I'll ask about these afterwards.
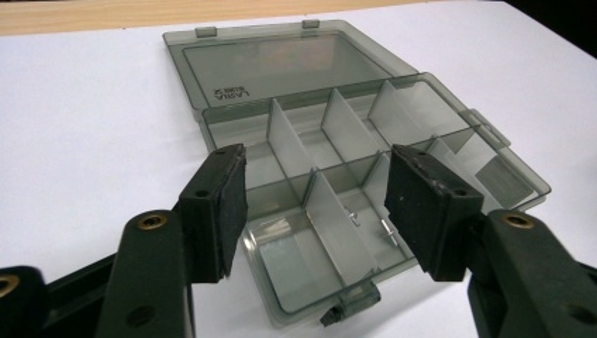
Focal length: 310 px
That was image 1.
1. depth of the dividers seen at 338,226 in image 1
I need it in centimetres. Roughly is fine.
17cm.
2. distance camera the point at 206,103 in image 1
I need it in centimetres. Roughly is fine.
22cm.
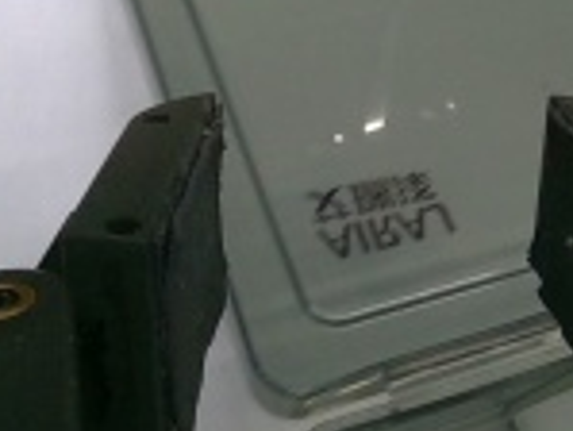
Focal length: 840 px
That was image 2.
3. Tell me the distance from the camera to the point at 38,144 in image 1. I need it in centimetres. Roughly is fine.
20cm.
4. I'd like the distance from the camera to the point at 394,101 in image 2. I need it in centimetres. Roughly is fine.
19cm.
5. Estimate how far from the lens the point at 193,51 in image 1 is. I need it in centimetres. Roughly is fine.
28cm.
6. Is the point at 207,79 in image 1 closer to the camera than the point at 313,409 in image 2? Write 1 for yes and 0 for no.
0
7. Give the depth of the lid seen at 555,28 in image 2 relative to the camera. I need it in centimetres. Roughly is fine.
20cm.
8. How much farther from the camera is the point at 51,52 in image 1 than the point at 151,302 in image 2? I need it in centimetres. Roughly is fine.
18cm.
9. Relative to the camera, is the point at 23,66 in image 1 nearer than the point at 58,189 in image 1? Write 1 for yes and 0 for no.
0
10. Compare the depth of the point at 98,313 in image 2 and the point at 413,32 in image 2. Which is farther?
The point at 413,32 in image 2.
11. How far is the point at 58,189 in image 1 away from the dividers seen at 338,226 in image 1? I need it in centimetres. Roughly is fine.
17cm.
